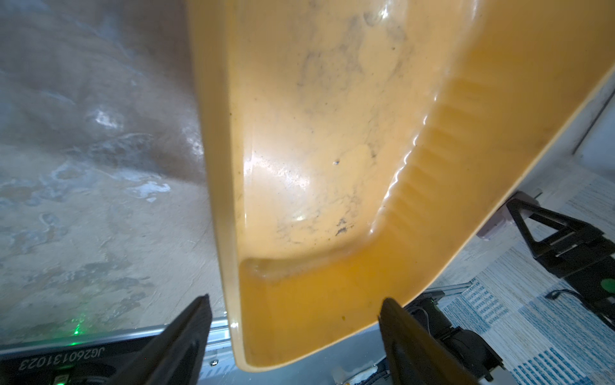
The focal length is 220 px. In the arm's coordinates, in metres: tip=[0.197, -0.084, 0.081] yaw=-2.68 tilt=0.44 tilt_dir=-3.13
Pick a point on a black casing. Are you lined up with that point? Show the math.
Black casing: pixel (50, 361)
Where the gripper would land: (261, 208)
Error right in the picture ≈ -0.159 m
Error up in the picture ≈ -0.084 m
Picture right, in the arm's axes = (cos(yaw), sin(yaw)) = (cos(-2.68), sin(-2.68)) = (-0.895, -0.445)
Picture up, in the arm's axes = (-sin(yaw), cos(yaw)) = (0.445, -0.895)
Move = error right · picture right + error up · picture up = -0.159 · (-0.895, -0.445) + (-0.084) · (0.445, -0.895) = (0.105, 0.146) m
Goal = tip + move = (0.197, -0.084) + (0.105, 0.146) = (0.302, 0.062) m
Distance to move = √(0.105² + 0.146²) = 0.180 m
Lined up (within 0.02 m)? 0.180 ≥ 0.02, so no
